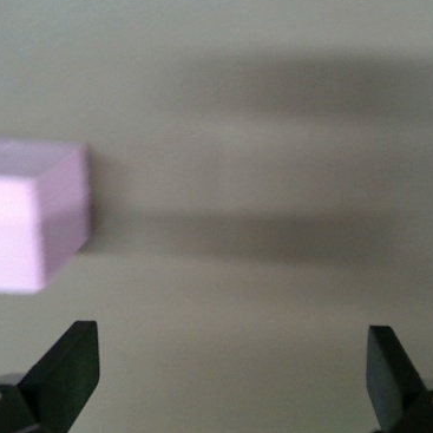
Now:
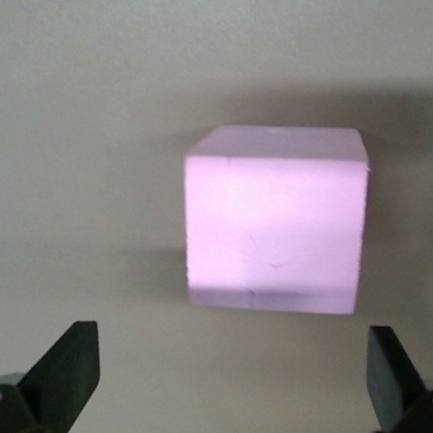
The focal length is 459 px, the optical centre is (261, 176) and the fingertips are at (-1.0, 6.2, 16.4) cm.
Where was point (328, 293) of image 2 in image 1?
[18, 274]
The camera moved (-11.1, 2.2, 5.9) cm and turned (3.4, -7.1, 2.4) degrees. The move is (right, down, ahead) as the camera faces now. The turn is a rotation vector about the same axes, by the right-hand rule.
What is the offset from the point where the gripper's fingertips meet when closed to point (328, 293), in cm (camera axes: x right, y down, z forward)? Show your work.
Same point in image 1: (18, 274)
Lens distortion: small
Corrected for the turn = (18, 274) rotated by (-3.4, 7.1, -2.4) degrees = (88, 305)
Disparity in x = 88 - 328 = -240 px
Pixels from centre = 88 - 261 = -173 px
Depth = (focal length * move right - pixels from centre * move ahead) / disparity = (459 * (-11.1) - (-173) * 5.9) / (-240) = (-5094.9 - (-1020.7)) / (-240) = -4074.2 / (-240) = 17.0 cm
Right of the camera = (x - centre x) * depth / focal length = (328 - 261) * 17.0 / 459 = 2.5 cm
Down from the camera = (y - centre y) * depth / focal length = (293 - 176) * 17.0 / 459 = 4.3 cm
From the fingertips = (right, down, depth) - fingertips = (2.5, 4.3, 17.0) - (-1.0, 6.2, 16.4) = (3.5, -1.9, 0.6) cm
Between the fingers? maybe
